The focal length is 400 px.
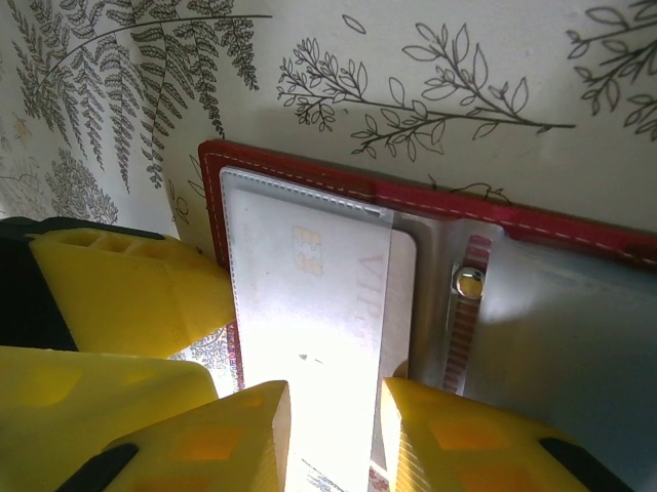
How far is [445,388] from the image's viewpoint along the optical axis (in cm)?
8.9

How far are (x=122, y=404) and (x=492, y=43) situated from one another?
0.281 feet

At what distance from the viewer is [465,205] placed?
0.073 m

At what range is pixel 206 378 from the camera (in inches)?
3.24

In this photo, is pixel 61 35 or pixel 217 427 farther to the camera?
pixel 61 35

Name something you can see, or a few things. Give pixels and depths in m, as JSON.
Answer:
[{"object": "pale card", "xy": [309, 309], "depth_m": 0.103}]

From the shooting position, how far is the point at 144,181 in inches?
5.69

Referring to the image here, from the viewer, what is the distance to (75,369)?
2.92 inches

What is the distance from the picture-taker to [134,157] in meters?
0.142

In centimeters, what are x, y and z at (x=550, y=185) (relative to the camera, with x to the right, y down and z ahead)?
(3.6, -1.0, 6.5)

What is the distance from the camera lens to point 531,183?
0.219 ft

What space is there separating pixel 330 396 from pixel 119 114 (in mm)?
116

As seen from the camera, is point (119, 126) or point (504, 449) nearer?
point (504, 449)

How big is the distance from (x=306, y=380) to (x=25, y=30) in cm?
17.1

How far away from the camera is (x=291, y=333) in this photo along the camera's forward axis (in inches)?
4.39

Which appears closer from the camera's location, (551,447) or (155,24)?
(551,447)

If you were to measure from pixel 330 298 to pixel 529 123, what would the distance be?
2.22 inches

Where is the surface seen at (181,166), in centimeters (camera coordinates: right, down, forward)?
(-4.8, -2.5, 12.7)
